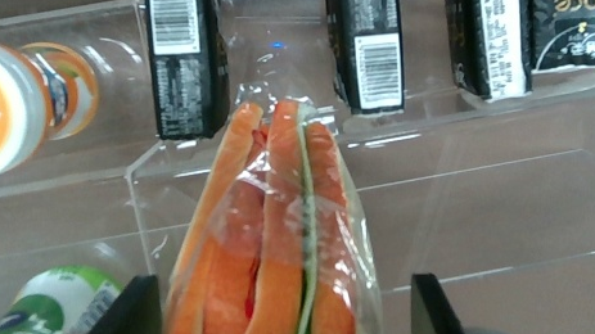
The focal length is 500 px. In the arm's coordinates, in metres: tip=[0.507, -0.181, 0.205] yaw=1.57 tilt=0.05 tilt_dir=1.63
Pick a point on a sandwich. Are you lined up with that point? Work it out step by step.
Sandwich: pixel (276, 269)
Where the gripper would land: (289, 285)
Offset right in the picture ≈ -0.003 m
Offset up in the picture ≈ 0.013 m
Picture right, in the arm's axes = (cos(yaw), sin(yaw)) = (cos(1.57), sin(1.57)) = (0.001, 1.000)
Picture up, in the arm's axes = (-sin(yaw), cos(yaw)) = (-1.000, 0.001)
Move = offset right × picture right + offset up × picture up = -0.003 × (0.001, 1.000) + 0.013 × (-1.000, 0.001) = (-0.013, -0.003) m
Goal = tip + move = (0.507, -0.181) + (-0.013, -0.003) = (0.494, -0.184) m
Length of the move = √((-0.013)² + (-0.003)²) = 0.013 m
Lined up (within 0.02 m)? 0.013 < 0.02, so yes
